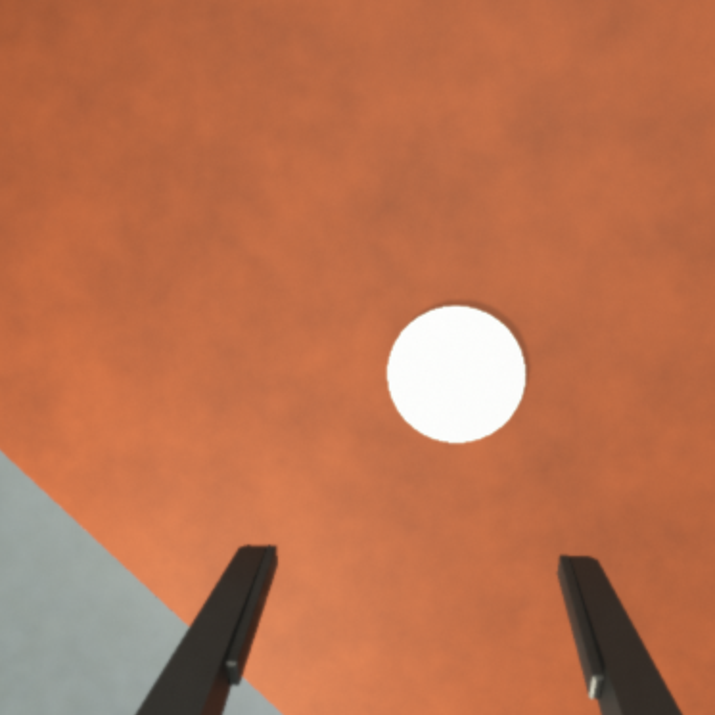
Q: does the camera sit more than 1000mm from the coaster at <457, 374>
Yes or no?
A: no
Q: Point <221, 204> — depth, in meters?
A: Somewhere near 0.439m.
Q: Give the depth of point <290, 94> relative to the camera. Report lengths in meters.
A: Close to 0.422m.
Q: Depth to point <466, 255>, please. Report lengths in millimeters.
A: I'd estimate 412mm.
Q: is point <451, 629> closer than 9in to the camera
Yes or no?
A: no
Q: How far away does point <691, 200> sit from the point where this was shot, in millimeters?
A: 382mm, roughly.
